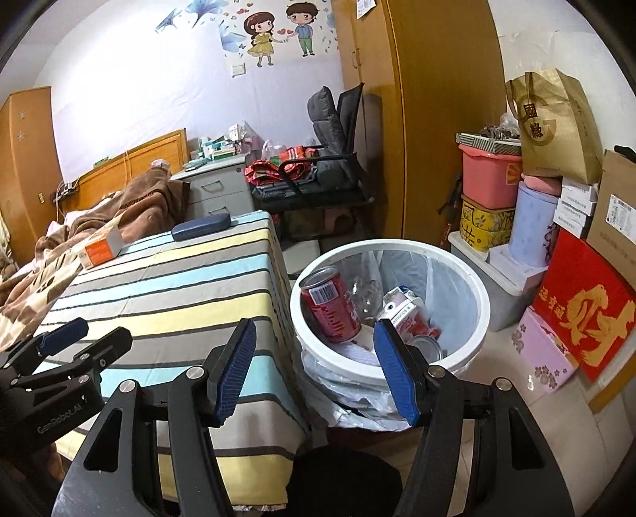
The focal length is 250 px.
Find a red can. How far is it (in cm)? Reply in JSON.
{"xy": [325, 293], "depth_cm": 26.1}
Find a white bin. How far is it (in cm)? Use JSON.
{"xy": [508, 302], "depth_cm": 61.5}
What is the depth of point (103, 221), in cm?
91.5
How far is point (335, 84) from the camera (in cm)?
123.3
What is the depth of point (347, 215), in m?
1.441
